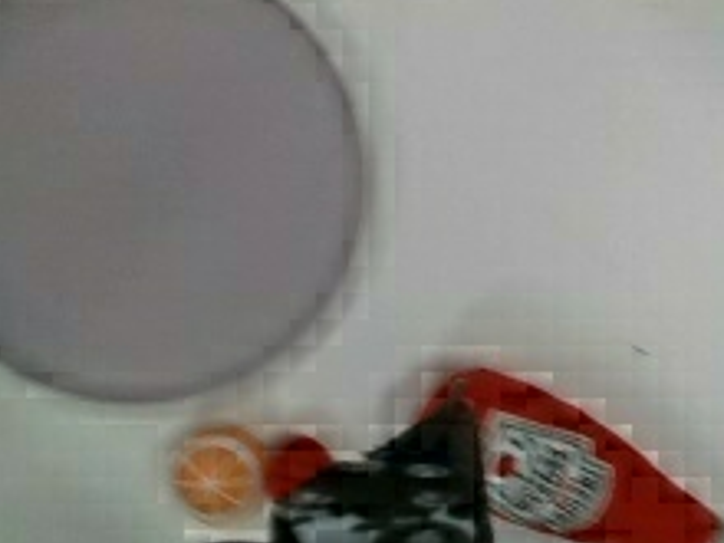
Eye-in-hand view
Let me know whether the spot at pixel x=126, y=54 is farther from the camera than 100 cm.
no
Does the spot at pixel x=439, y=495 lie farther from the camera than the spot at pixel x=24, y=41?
no
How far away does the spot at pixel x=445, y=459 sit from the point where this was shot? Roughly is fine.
roughly 14 cm
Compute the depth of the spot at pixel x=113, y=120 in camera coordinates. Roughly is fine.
roughly 55 cm
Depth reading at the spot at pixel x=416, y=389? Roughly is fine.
roughly 57 cm
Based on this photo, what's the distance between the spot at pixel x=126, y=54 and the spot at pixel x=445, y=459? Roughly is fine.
roughly 45 cm
